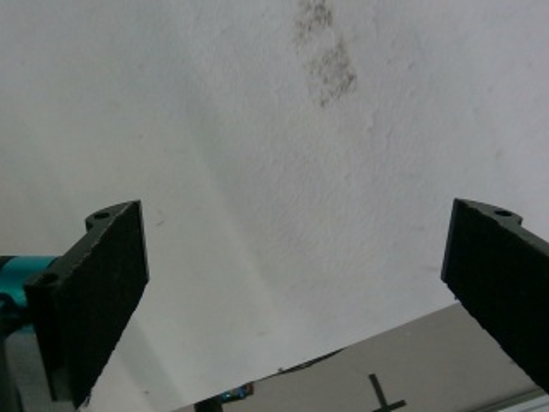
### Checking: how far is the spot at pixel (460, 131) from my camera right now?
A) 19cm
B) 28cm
A

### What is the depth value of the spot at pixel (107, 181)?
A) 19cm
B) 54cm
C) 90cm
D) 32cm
A

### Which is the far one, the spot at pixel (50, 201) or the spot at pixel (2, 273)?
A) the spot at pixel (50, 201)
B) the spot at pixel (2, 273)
A

